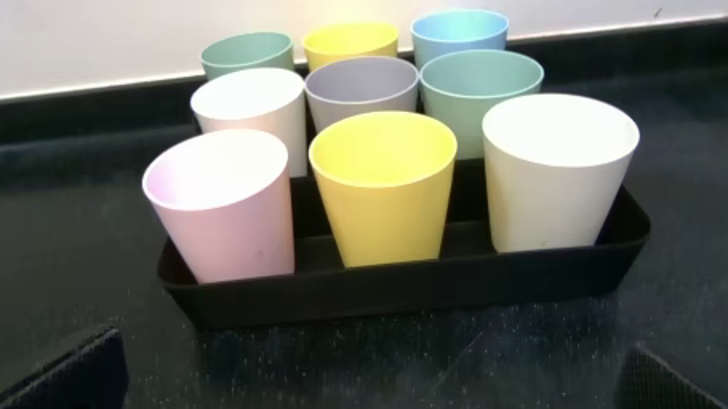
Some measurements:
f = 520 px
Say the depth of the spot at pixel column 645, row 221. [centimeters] roughly 27.2 cm
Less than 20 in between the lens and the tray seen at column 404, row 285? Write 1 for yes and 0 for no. 1
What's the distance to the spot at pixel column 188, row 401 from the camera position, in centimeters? roughly 25.4 cm
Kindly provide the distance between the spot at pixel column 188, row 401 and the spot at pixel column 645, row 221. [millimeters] roughly 250 mm
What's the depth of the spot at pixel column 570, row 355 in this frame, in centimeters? roughly 25.9 cm
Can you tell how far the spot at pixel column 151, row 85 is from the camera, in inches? roughly 18.8 in
